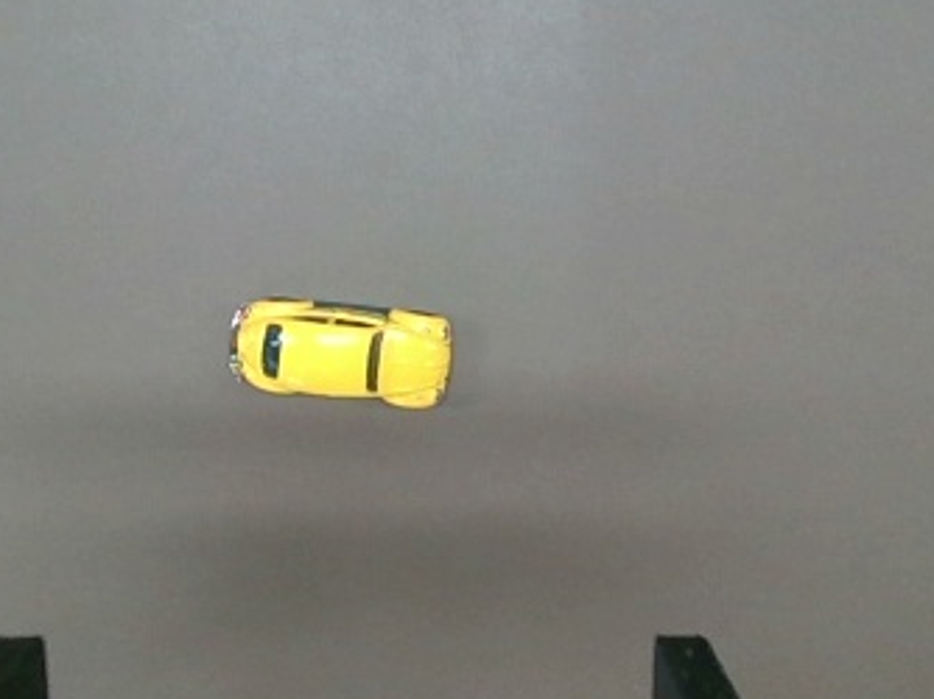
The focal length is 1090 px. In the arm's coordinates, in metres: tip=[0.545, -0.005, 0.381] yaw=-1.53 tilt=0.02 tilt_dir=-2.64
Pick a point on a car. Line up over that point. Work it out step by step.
Car: at (336, 350)
Going straight down, the gripper lands at: (393, 296)
Error right in the picture ≈ -0.027 m
Error up in the picture ≈ -0.020 m
Picture right, in the arm's axes = (cos(yaw), sin(yaw)) = (cos(-1.53), sin(-1.53)) = (0.041, -0.999)
Picture up, in the arm's axes = (-sin(yaw), cos(yaw)) = (0.999, 0.041)
Move = error right · picture right + error up · picture up = -0.027 · (0.041, -0.999) + (-0.020) · (0.999, 0.041) = (-0.021, 0.026) m
Target = tip + move = (0.545, -0.005) + (-0.021, 0.026) = (0.524, 0.021) m
Distance to move = √((-0.021)² + 0.026²) = 0.033 m
Already lined up (within 0.02 m)? 0.033 ≥ 0.02, so no
